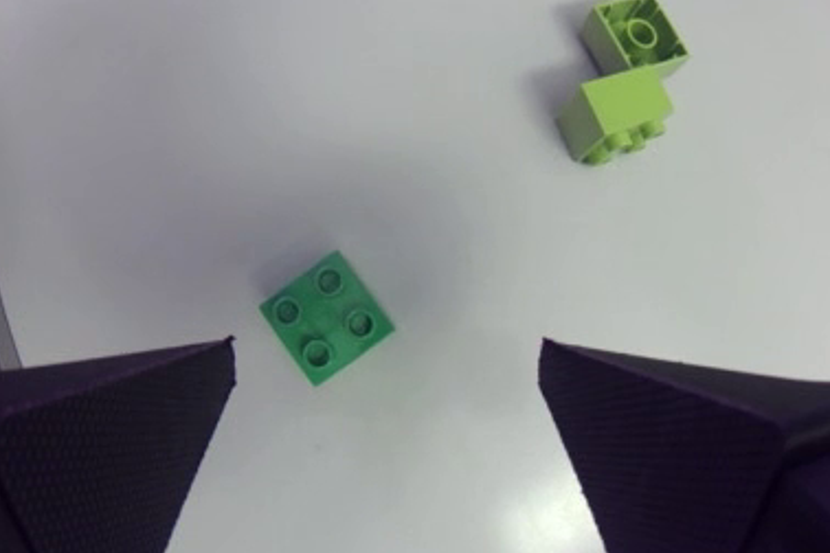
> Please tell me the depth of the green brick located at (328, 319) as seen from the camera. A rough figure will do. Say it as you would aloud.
Fifteen centimetres.
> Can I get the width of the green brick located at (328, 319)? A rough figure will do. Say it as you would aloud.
Three centimetres.
